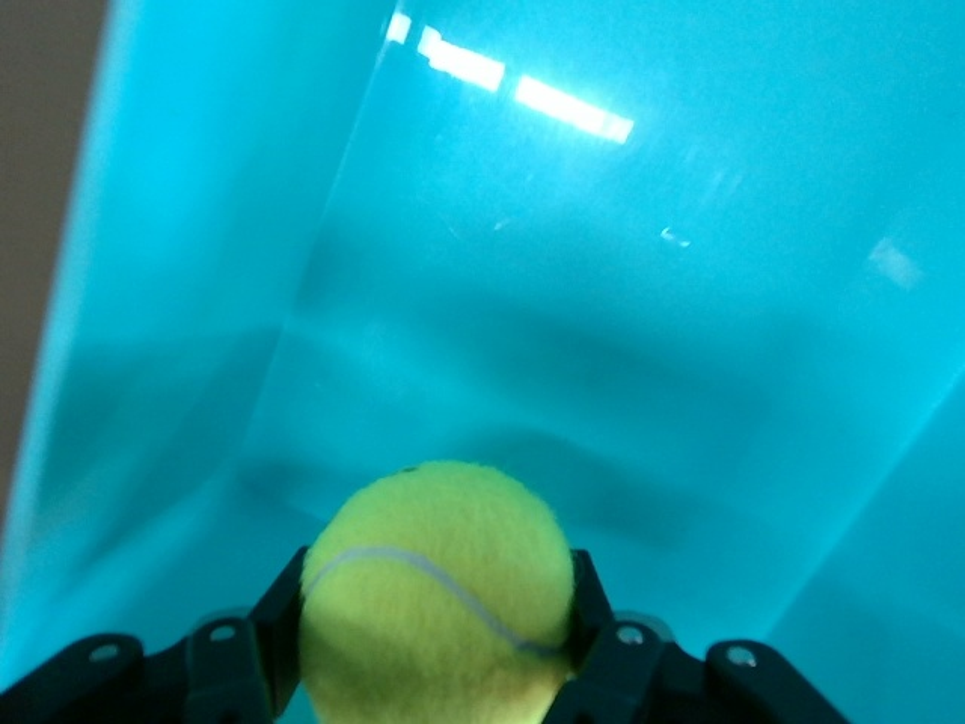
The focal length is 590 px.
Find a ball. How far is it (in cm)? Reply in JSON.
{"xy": [438, 579], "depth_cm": 11.9}
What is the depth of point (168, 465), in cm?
17.0
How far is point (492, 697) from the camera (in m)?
0.115
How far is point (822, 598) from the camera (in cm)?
21.0
